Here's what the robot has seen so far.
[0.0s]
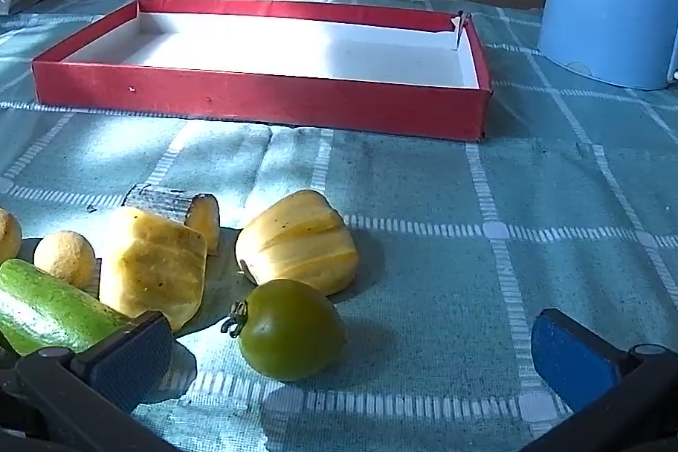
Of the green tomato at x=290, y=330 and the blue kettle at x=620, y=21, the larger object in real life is the blue kettle.
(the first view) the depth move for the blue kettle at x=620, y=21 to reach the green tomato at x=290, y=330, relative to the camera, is closer
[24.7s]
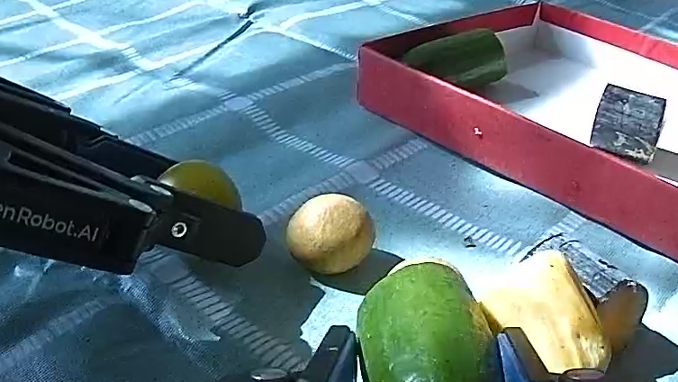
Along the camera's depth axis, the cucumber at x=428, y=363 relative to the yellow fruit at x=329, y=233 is closer.
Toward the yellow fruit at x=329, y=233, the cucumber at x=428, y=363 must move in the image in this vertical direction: up.
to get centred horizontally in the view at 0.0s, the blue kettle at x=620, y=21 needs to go left.
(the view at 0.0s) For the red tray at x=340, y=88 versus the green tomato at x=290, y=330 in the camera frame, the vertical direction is up.
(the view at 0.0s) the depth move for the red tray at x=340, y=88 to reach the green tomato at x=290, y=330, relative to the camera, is closer
